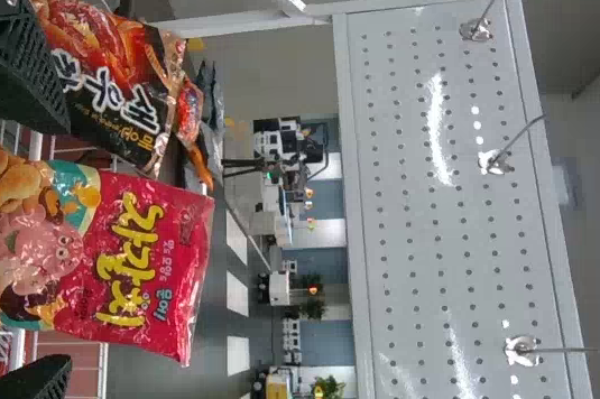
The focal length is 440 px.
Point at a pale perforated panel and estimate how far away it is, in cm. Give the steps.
Location: (455, 257)
Edge pixels: (349, 263), (565, 248)
Size in the image = √((565 − 349)² + (263 − 248)²) = 217 px
Actual size ≈ 19.1 cm
Distance from the camera = focal length × actual size / size in the image = 440 × 19.1 / 217 = 38.7 cm
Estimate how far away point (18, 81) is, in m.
0.12
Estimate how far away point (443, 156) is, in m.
0.42
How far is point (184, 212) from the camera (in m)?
0.46
